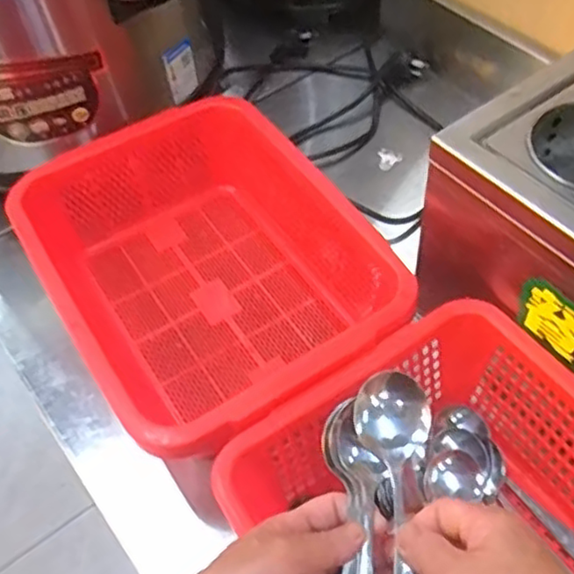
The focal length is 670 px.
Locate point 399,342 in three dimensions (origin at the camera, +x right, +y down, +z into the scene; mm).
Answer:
(89, 44, 528)

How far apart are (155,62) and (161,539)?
488 mm

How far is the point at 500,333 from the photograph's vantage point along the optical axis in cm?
53.6

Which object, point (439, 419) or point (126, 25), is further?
point (126, 25)

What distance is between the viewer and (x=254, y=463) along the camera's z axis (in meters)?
0.494

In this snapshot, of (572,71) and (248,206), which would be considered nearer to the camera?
(572,71)

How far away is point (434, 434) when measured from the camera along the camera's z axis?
553 millimetres

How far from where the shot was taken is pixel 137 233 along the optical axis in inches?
28.25

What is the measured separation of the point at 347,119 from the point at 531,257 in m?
0.384

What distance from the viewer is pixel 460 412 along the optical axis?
55.0cm

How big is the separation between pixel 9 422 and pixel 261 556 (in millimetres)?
1303

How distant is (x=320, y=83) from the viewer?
2.976 ft

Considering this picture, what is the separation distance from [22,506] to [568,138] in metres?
1.293

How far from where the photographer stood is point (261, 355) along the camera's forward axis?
625 mm

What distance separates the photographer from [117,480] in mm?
610

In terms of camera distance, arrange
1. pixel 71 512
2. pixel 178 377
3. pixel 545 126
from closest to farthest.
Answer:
pixel 545 126, pixel 178 377, pixel 71 512

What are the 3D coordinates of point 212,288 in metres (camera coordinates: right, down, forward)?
(-0.073, 0.002, 0.674)

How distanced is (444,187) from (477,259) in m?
0.071

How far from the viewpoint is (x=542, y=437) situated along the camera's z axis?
53.8 cm

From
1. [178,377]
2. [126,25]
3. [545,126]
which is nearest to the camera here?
[545,126]

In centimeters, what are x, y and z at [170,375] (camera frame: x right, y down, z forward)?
(-10.6, 8.1, 62.1)

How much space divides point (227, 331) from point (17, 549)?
3.306 feet
